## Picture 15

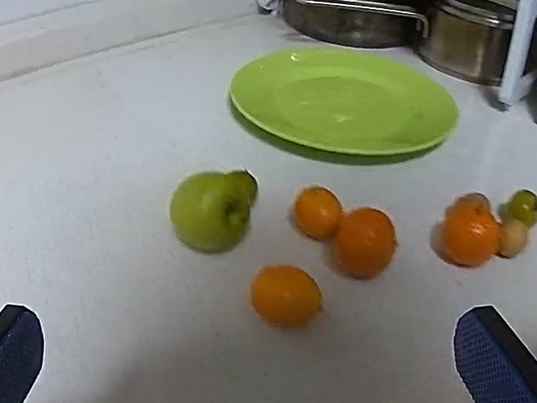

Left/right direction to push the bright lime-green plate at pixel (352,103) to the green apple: left.
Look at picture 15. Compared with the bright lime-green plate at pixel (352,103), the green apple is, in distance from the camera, closer.
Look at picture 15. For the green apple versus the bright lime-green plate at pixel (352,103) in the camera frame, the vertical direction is down.
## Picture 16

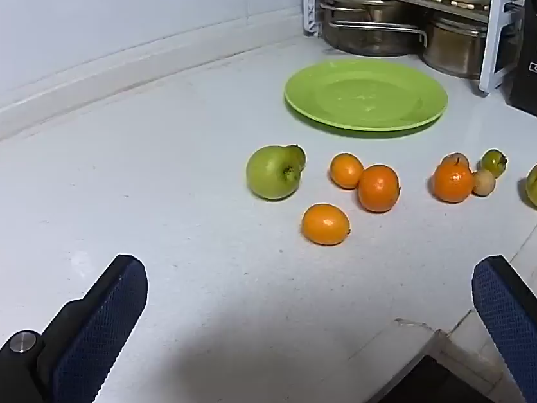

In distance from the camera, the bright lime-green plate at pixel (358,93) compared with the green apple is farther.
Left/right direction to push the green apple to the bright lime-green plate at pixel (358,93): right.
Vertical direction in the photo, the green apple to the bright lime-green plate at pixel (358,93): up.
